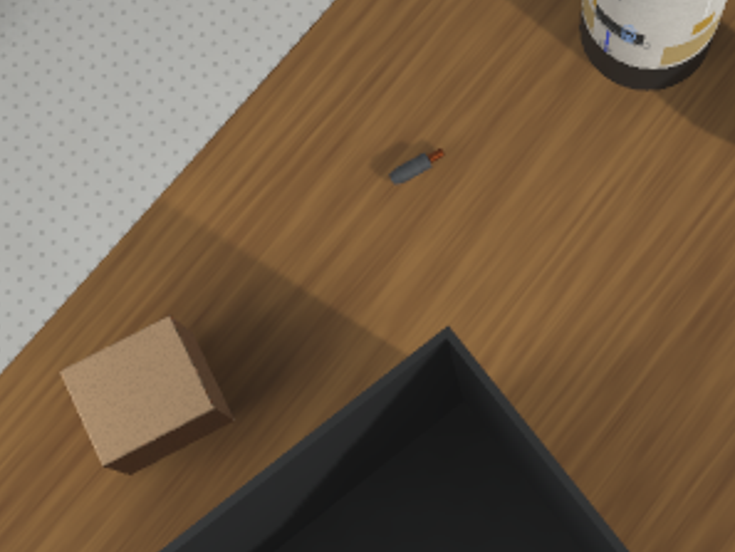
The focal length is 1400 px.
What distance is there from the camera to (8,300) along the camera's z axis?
6.123 feet

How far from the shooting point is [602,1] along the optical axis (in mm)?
804

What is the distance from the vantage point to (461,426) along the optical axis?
86.0cm

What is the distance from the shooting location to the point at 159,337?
83.2 cm

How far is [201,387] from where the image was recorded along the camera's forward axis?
82.3 cm

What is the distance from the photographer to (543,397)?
2.826 feet
